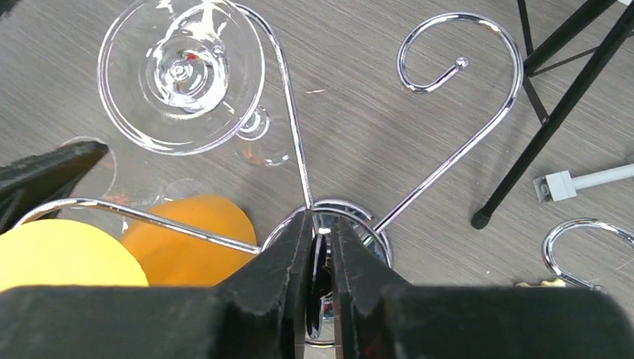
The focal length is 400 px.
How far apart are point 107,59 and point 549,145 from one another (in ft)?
1.650

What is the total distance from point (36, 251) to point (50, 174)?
1.95 inches

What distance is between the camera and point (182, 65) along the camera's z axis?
0.539 feet

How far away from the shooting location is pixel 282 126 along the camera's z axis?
1.676 feet

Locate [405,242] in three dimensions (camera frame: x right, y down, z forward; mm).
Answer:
(108, 76, 480)

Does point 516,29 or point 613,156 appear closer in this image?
point 613,156

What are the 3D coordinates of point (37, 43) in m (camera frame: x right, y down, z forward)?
(-0.382, -0.186, 0.546)

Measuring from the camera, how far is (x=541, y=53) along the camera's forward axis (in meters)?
0.437

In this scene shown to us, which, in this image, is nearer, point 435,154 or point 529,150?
point 529,150

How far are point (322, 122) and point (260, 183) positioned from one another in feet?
0.365

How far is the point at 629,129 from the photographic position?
1.607ft

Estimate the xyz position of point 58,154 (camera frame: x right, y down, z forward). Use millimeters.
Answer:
(-118, -12, 183)

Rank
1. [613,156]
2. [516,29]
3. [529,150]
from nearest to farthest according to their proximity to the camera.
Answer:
[529,150] → [613,156] → [516,29]

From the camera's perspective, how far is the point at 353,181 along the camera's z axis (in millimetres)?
495

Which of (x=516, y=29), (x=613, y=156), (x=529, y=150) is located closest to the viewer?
(x=529, y=150)

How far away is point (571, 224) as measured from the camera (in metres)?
0.466

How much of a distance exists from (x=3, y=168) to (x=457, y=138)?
45.5 cm

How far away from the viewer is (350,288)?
0.250 feet

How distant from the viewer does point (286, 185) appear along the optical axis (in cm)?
49.8

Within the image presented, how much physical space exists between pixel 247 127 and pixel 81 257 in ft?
1.230

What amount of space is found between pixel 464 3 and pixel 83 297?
0.597 metres

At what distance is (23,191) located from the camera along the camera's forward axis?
0.603 feet

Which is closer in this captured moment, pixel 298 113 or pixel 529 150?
pixel 529 150
